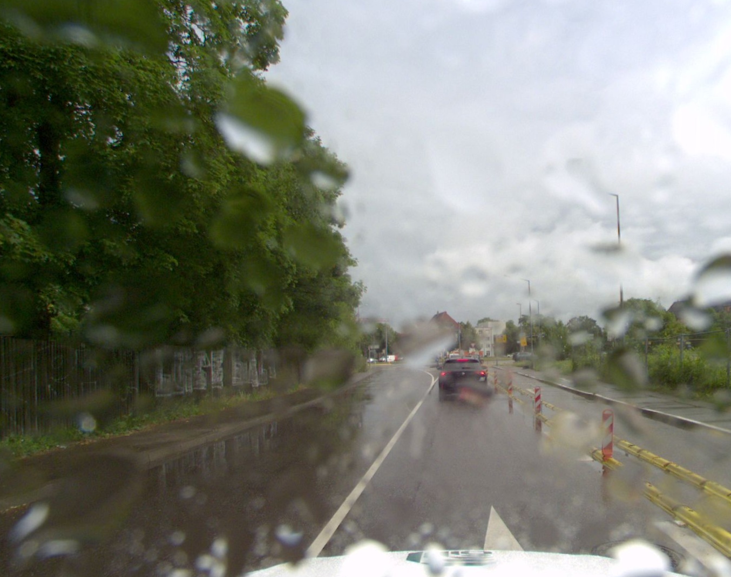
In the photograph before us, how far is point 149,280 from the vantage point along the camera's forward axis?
419 inches

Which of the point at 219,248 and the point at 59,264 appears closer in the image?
the point at 59,264

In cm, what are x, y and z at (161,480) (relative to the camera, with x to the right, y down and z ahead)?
(-520, 496, 1399)

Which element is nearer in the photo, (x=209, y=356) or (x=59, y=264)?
(x=59, y=264)

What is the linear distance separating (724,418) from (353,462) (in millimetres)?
8595

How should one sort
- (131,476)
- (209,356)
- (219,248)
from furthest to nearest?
(209,356)
(219,248)
(131,476)

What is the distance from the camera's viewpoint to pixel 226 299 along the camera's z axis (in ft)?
41.6

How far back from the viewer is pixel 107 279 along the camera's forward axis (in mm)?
9455

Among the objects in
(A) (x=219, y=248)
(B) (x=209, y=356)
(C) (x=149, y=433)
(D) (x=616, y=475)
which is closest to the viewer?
(D) (x=616, y=475)

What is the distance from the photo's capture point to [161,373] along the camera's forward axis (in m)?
14.8

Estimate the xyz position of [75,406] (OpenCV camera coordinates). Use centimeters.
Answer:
(-588, 246, 1161)

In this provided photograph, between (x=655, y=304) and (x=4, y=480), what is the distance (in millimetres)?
38761

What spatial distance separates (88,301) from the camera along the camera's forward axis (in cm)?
935

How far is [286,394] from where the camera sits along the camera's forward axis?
23408mm

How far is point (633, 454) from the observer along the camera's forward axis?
710 cm

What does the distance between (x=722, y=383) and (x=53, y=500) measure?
50.9 ft

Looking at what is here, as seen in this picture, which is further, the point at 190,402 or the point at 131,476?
the point at 190,402

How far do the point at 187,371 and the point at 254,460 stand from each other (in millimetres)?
5828

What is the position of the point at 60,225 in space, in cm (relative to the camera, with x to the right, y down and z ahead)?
(-502, -97, 986)

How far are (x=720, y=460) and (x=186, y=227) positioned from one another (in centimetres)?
996

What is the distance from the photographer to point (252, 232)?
35.2 feet

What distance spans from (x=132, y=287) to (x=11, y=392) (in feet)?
9.24

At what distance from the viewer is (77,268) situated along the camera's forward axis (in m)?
9.43
